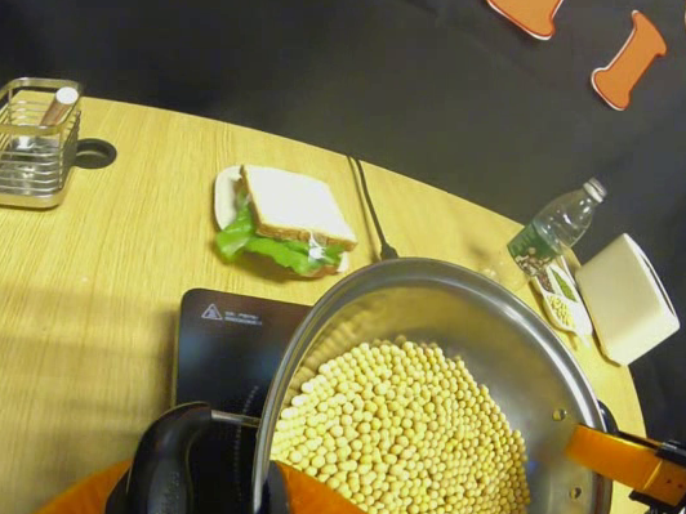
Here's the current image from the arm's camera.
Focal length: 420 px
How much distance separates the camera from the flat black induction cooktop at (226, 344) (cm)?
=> 20.9 centimeters
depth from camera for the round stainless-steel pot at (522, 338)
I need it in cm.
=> 26.3 centimeters
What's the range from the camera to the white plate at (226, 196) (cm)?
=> 36.8 centimeters
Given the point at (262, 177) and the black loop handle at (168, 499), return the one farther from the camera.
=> The point at (262, 177)
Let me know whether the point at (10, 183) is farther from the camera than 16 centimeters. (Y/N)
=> Y
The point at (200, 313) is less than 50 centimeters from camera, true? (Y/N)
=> Y
